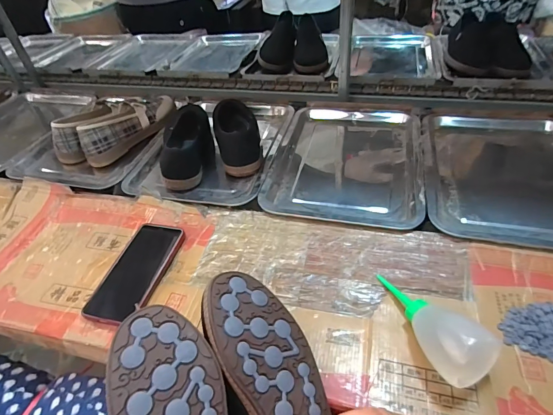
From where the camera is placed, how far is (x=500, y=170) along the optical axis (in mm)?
637

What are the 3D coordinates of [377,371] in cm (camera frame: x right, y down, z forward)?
(11.0, 17.9, 38.1)

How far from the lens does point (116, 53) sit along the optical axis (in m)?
1.264

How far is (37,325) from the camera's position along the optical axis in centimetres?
46.4

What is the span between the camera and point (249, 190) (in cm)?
62.4

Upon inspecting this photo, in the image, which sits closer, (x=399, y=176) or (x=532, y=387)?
(x=532, y=387)

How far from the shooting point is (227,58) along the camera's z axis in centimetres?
118.1

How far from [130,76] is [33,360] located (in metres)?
0.953

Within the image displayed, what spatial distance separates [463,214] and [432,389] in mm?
291

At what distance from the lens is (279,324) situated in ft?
1.230

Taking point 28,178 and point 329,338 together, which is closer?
point 329,338

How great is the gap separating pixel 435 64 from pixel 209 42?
81.0 cm

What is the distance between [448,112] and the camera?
739mm

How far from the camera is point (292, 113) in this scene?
810 mm

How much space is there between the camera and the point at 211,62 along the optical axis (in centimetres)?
116.4

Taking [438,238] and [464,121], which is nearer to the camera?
[438,238]

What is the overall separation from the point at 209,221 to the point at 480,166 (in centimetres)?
50.1

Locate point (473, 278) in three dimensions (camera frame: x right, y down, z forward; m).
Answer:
(0.257, 0.092, 0.455)

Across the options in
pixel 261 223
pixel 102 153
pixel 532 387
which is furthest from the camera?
pixel 102 153

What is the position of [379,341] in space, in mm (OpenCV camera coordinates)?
(119, 154, 403)

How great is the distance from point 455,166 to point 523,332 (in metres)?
0.330

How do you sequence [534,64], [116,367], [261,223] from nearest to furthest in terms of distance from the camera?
[116,367] → [261,223] → [534,64]

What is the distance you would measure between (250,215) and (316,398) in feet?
0.988
